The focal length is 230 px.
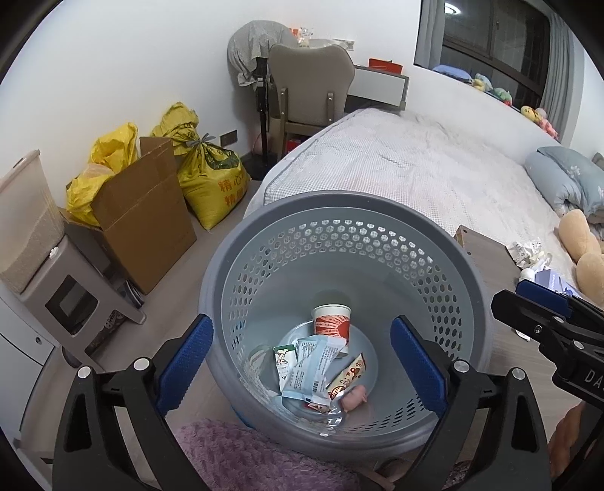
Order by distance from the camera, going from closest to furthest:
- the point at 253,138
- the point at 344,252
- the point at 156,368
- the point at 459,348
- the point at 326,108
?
the point at 156,368
the point at 459,348
the point at 344,252
the point at 326,108
the point at 253,138

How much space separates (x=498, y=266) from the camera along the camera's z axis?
24.4 cm

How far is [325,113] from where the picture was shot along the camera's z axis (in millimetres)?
1079

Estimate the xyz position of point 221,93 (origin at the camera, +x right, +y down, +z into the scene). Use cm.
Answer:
(-50.0, -98.1, 111.6)

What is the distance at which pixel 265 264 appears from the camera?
27.2 centimetres

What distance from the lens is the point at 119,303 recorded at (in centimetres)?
65.1

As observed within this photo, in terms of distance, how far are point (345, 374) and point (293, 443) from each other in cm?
26.0

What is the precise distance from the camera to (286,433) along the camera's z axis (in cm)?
10.2

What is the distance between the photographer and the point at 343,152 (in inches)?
25.40

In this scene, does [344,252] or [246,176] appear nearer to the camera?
[344,252]

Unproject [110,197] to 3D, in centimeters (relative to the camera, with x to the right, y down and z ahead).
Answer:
(-61.2, -17.8, 53.5)

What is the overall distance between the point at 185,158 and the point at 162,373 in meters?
1.24

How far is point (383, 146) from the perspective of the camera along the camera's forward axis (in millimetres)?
721

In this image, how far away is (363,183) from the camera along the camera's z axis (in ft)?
1.73

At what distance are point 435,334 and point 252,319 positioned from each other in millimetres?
224

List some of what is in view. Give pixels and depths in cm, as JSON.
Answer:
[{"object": "grey basket", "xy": [264, 215], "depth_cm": 23.5}]

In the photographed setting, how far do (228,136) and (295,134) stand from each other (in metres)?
0.47

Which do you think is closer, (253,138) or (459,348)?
(459,348)
